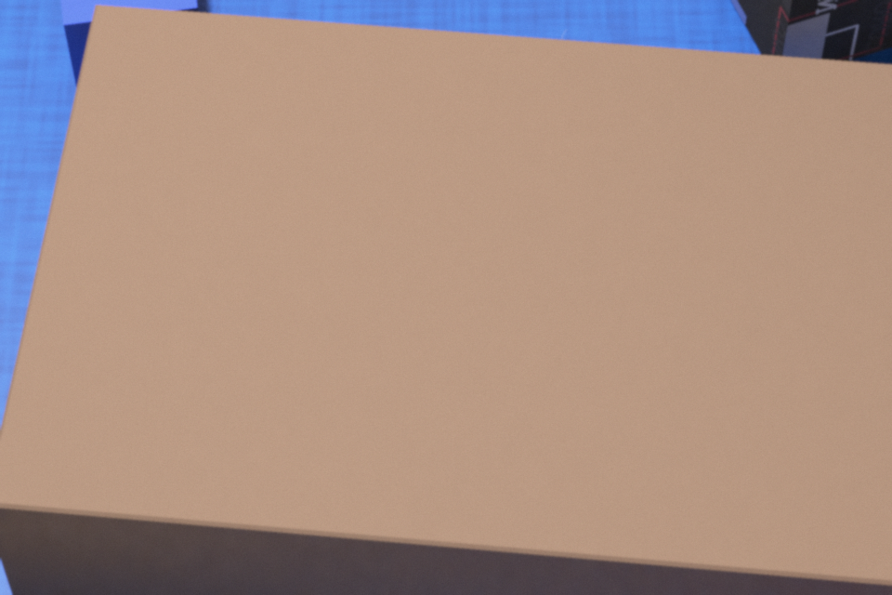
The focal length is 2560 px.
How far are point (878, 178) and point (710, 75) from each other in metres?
0.050

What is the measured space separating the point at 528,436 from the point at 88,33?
160 mm

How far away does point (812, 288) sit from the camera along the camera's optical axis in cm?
60.1

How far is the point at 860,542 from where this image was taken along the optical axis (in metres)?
0.565

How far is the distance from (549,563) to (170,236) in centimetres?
12.3

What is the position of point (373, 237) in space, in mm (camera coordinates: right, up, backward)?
(-17, 14, -610)

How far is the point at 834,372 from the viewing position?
58.9cm

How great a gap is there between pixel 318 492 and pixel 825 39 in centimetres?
20.6

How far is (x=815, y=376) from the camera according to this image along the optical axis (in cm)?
58.8

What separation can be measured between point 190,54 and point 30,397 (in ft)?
0.342

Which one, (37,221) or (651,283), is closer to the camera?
(651,283)

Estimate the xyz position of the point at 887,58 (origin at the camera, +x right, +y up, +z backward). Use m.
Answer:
(0.121, 0.065, -0.700)

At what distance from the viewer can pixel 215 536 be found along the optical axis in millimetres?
573

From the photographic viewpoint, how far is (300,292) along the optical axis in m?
0.601

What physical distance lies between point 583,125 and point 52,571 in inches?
6.56

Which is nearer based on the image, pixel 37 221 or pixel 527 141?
pixel 527 141

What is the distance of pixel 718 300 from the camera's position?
600mm

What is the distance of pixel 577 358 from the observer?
0.591 m

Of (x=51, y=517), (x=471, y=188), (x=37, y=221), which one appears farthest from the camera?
(x=37, y=221)

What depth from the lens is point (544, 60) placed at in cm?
63.8

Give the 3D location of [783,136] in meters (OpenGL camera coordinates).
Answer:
(0.082, 0.039, -0.625)

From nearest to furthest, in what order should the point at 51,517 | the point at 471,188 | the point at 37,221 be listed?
the point at 51,517
the point at 471,188
the point at 37,221

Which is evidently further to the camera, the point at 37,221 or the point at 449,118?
the point at 37,221
